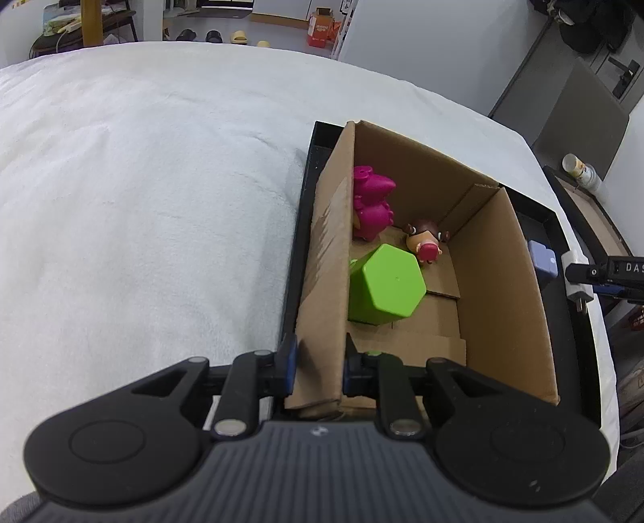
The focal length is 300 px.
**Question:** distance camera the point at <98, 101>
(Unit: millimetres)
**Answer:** Depth: 327 millimetres.

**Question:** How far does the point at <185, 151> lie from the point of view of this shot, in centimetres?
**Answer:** Estimated at 29.5 centimetres.

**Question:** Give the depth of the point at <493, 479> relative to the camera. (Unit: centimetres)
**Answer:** The point at <493, 479> sits about 3.8 centimetres away.

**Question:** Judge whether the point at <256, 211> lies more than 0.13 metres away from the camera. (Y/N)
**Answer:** Y

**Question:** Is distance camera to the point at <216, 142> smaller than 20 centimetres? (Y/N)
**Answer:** N

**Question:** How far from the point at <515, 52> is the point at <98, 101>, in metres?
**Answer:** Close to 1.803 metres.

